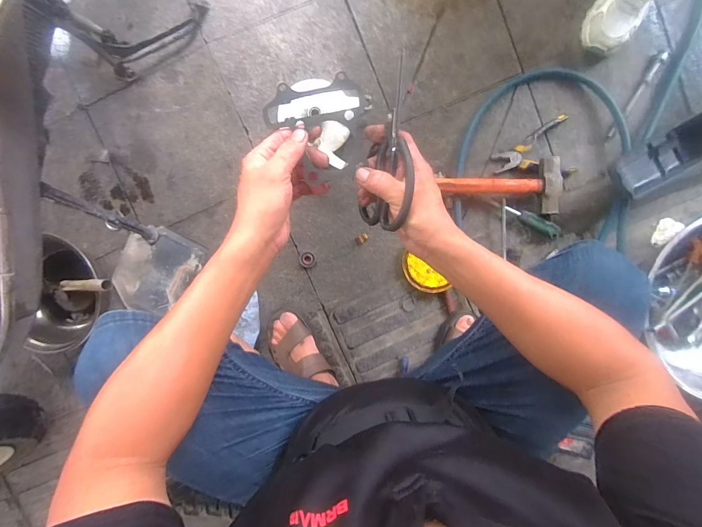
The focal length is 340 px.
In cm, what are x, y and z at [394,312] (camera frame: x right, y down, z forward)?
(9.4, 10.6, 74.1)

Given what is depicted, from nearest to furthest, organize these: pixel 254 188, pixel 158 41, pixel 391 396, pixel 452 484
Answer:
pixel 452 484
pixel 254 188
pixel 391 396
pixel 158 41

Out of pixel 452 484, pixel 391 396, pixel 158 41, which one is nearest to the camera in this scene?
pixel 452 484

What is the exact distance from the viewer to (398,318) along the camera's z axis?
742 millimetres

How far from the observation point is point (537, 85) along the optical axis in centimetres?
72.8

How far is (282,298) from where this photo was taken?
2.416 feet

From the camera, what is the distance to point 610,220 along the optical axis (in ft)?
2.398

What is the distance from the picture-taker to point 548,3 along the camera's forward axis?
70.9 cm

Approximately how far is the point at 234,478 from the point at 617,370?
427 millimetres

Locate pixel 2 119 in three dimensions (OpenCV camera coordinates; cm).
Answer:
(-42.2, -17.5, 41.4)

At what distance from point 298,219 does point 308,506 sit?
0.556m

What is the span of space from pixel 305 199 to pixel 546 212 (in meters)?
0.504

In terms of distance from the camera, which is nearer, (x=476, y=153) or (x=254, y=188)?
(x=254, y=188)

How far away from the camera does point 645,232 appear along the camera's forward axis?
74.8 cm

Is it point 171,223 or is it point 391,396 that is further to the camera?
point 171,223

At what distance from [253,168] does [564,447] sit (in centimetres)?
46.7

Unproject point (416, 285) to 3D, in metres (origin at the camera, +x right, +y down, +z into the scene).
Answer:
(0.139, 0.046, 0.728)

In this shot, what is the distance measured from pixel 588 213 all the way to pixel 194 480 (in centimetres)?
85.4

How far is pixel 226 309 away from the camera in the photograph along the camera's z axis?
1.062ft

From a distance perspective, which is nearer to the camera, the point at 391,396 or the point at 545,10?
the point at 391,396

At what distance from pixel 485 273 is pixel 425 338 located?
0.427 metres

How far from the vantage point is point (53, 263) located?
0.739 meters

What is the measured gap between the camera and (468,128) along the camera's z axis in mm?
718
